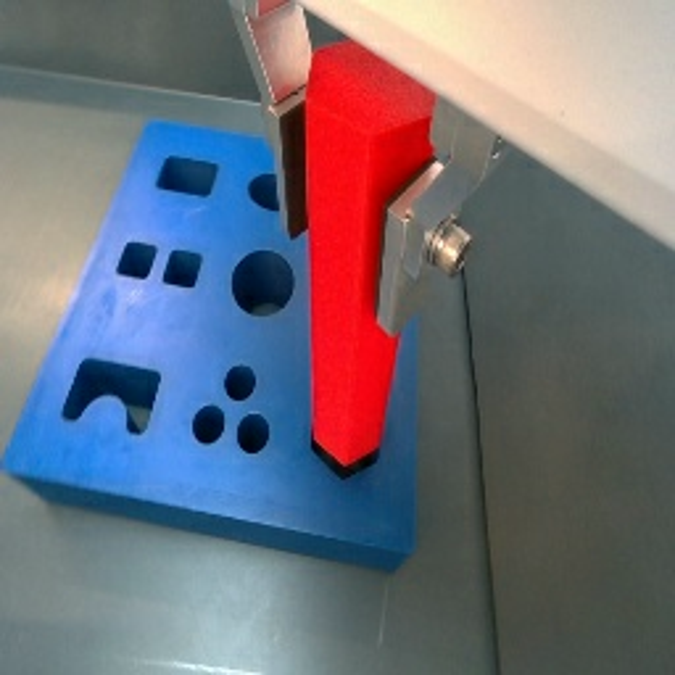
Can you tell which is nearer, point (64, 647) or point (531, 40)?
point (531, 40)

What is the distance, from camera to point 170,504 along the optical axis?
0.721ft

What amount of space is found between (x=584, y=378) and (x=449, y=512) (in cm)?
10.7

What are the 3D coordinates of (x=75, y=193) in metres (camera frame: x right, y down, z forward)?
(-0.230, -0.097, 0.368)

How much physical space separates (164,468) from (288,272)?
129mm

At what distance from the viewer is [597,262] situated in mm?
270

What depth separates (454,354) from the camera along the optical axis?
12.87 inches

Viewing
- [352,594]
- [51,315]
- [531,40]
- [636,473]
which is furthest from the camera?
[51,315]

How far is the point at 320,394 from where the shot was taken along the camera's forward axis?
0.198m

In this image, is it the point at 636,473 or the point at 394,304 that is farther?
the point at 636,473

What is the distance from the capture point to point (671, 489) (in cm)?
20.6

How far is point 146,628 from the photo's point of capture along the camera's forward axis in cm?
23.9

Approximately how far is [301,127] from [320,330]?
0.063 m

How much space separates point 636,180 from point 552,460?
226mm

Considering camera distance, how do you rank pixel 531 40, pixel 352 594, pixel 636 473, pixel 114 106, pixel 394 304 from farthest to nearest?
pixel 114 106 > pixel 352 594 > pixel 636 473 > pixel 394 304 > pixel 531 40

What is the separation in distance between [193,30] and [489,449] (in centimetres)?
39.2

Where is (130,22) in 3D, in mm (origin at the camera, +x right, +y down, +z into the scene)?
(-194, -231, 397)

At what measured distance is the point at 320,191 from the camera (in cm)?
13.0

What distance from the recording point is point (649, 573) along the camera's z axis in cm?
20.2

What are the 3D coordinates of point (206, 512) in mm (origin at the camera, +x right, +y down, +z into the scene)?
(-66, 71, 220)

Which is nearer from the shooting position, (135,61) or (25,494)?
(25,494)

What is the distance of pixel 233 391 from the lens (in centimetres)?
26.3

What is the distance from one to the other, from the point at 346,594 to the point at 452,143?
0.726 ft
